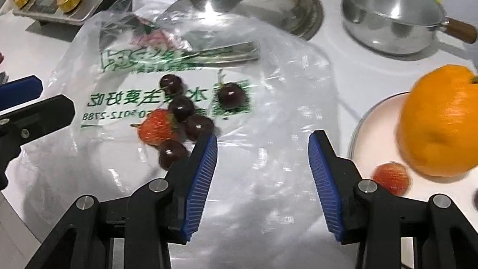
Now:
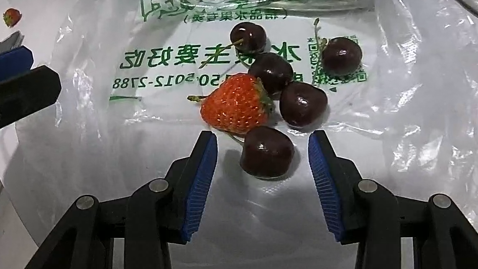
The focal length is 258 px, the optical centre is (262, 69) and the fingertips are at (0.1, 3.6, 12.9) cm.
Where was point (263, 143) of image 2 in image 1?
[171, 150]
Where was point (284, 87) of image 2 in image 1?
[187, 117]
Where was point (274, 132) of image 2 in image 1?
[178, 144]
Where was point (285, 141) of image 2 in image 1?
[183, 150]
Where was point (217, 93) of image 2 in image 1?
[146, 121]
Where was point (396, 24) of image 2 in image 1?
[270, 71]
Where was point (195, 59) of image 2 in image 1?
[137, 100]
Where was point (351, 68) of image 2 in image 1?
[237, 104]
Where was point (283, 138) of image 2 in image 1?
[182, 147]
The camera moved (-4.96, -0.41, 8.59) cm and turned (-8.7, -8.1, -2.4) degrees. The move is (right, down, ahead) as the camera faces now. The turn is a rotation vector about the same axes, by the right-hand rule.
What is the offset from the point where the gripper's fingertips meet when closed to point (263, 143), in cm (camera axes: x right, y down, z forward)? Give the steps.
Match in image 1: (171, 150)
Lens distortion: too large to triangulate
Depth ≈ 12.2 cm
Right of the camera = (x - centre x) × depth / focal length = (263 - 262) × 12.2 / 258 = 0.0 cm
Down from the camera = (y - centre y) × depth / focal length = (143 - 69) × 12.2 / 258 = 3.5 cm
From the fingertips = (right, down, depth) - fingertips = (0.0, 3.5, 12.2) - (0.1, 3.6, 12.9) = (-0.1, -0.1, -0.7) cm
If I closed now, would that point be between the fingertips? yes
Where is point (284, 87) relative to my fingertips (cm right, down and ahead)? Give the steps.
Match in image 1: (187, 117)
Lens distortion: too large to triangulate
Depth ≈ 15.7 cm
Right of the camera = (x - centre x) × depth / focal length = (284 - 262) × 15.7 / 258 = 1.3 cm
Down from the camera = (y - centre y) × depth / focal length = (87 - 69) × 15.7 / 258 = 1.1 cm
From the fingertips = (right, down, depth) - fingertips = (1.3, 1.1, 15.7) - (0.1, 3.6, 12.9) = (1.2, -2.5, 2.8) cm
If I closed now, would that point be between the fingertips? no
